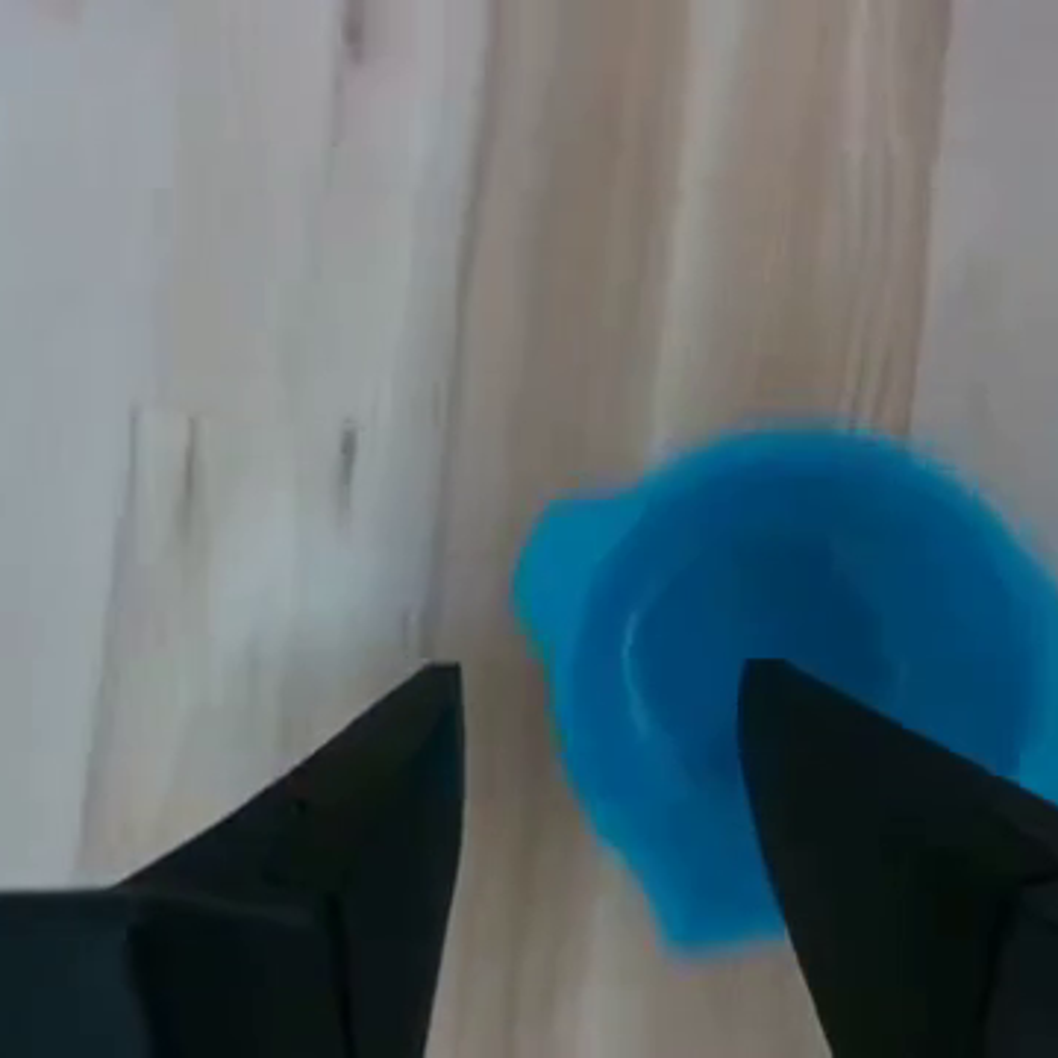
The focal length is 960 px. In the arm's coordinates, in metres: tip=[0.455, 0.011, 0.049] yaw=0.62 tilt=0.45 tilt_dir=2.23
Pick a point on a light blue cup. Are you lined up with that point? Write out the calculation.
Light blue cup: pixel (800, 548)
Where the gripper would land: (590, 696)
Gap right in the image ~ 0.032 m
Gap up in the image ~ 0.021 m
Image right, in the arm's axes = (cos(yaw), sin(yaw)) = (cos(0.62), sin(0.62)) = (0.814, 0.581)
Image up, in the arm's axes = (-sin(yaw), cos(yaw)) = (-0.581, 0.814)
Move = gap right * image right + gap up * image up = 0.032 * (0.814, 0.581) + 0.021 * (-0.581, 0.814) = (0.014, 0.036) m
New position = tip + move = (0.455, 0.011) + (0.014, 0.036) = (0.469, 0.047) m
Length of the move = sqrt(0.014**2 + 0.036**2) = 0.039 m
Lined up (within 0.02 m)? 0.039 >= 0.02, so no
